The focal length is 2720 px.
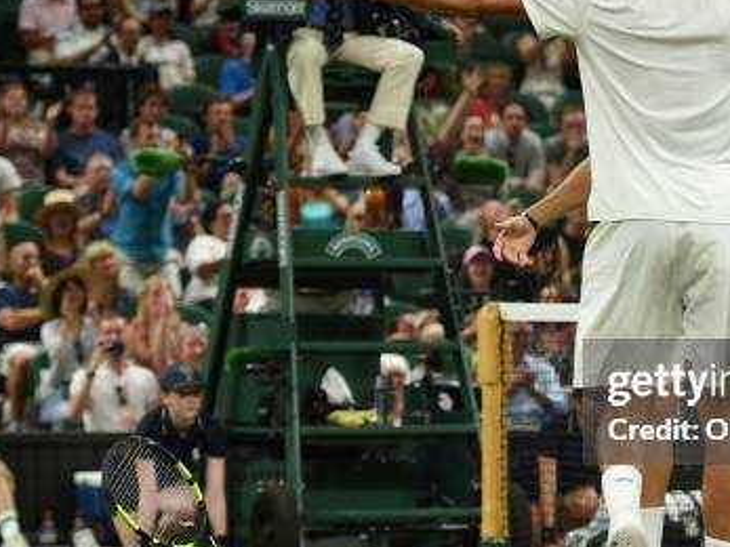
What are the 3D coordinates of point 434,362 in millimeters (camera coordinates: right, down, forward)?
(464, 597, 18140)

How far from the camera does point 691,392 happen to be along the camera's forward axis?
1151cm

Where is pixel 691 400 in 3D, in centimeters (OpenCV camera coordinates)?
(151, 59, 1257)

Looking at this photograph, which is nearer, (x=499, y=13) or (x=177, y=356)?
(x=499, y=13)

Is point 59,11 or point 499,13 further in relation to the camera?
point 59,11

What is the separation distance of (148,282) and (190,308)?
2.43 feet

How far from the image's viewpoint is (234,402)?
16.9 m

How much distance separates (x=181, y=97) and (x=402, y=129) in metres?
7.47

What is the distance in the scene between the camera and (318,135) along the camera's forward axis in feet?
53.2

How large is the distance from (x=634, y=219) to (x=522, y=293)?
30.8 ft

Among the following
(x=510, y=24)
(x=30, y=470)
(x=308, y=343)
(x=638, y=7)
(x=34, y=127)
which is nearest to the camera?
(x=638, y=7)

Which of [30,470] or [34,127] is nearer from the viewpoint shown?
[30,470]

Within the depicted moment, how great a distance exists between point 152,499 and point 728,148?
3.27 metres

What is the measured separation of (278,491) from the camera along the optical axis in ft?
50.9

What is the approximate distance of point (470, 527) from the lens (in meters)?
16.0

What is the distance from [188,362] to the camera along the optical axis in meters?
19.3

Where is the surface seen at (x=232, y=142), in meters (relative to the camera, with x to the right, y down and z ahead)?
(-1.07, -1.07, 22.07)

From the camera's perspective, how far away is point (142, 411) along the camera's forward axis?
19.5m

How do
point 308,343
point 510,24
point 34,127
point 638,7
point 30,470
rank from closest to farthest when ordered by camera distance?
point 638,7 < point 308,343 < point 30,470 < point 34,127 < point 510,24

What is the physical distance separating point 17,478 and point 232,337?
2.95m

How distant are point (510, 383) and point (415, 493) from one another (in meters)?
0.89

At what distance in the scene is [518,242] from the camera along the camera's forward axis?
31.7 feet

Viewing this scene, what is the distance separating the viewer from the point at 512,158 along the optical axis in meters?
23.4
